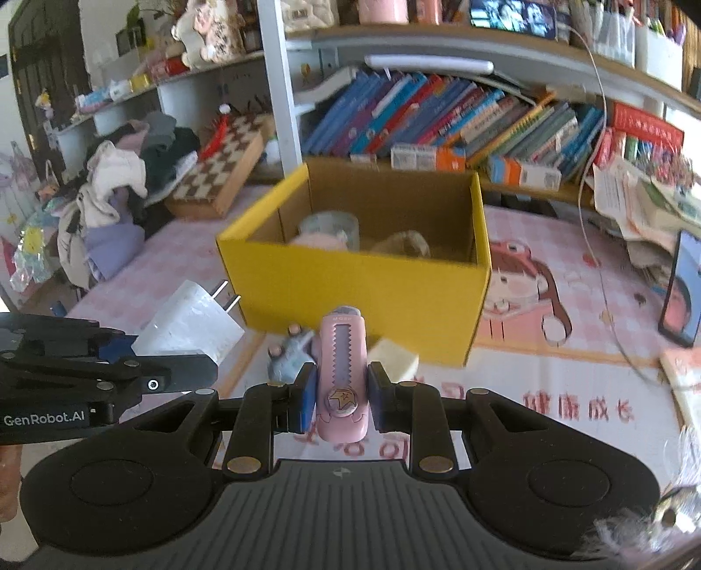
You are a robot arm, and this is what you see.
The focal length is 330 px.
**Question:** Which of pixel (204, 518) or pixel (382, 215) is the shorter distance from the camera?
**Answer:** pixel (204, 518)

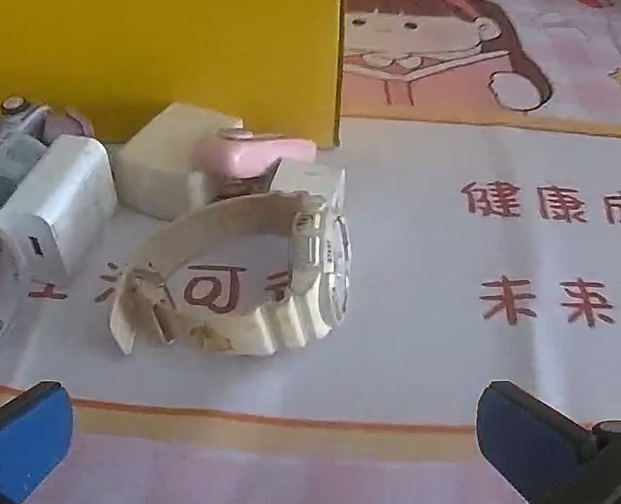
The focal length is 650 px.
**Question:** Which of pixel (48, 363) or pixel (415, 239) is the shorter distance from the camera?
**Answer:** pixel (48, 363)

